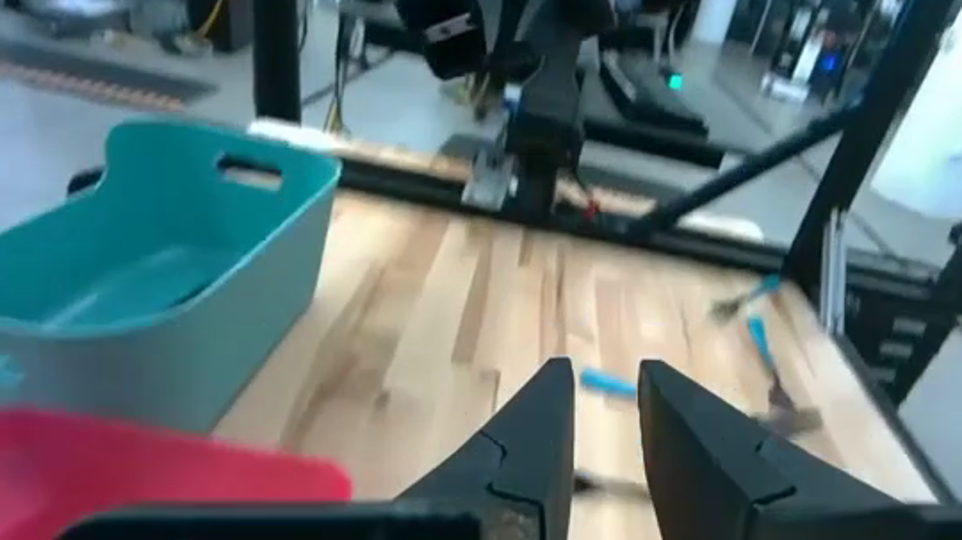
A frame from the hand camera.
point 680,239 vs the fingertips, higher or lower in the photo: higher
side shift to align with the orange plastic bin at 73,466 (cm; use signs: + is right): -26
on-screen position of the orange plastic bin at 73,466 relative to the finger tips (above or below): below
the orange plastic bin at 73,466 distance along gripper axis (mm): 144
